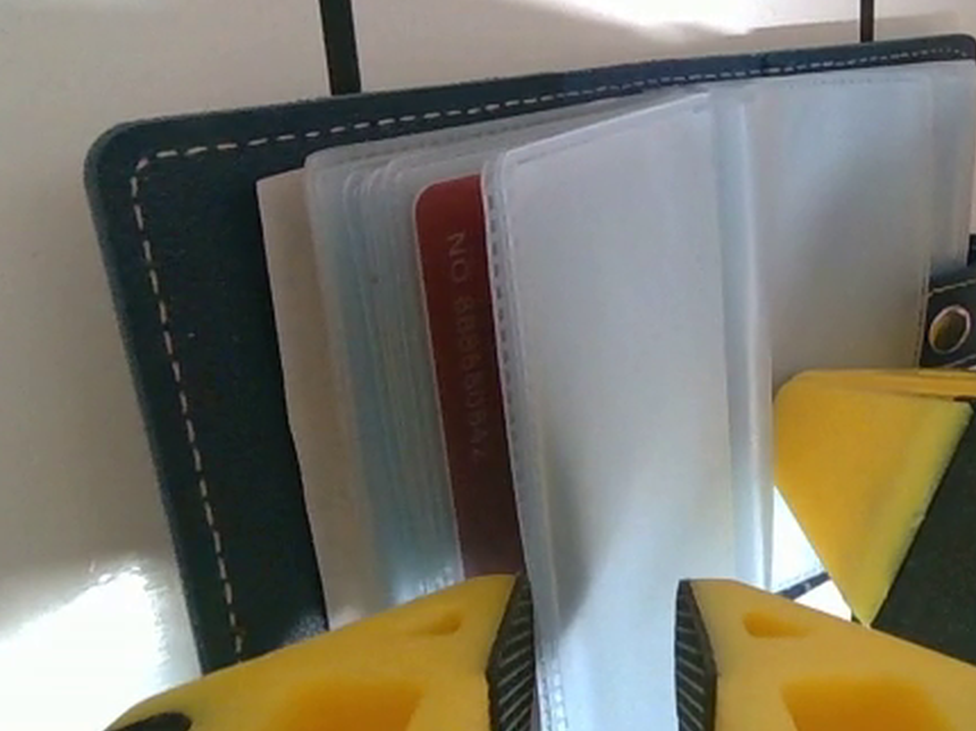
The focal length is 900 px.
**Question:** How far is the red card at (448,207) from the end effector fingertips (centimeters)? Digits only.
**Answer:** 4.6

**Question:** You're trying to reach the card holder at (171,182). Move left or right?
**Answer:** left

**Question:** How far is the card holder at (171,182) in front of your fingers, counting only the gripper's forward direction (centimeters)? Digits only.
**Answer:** 1.7

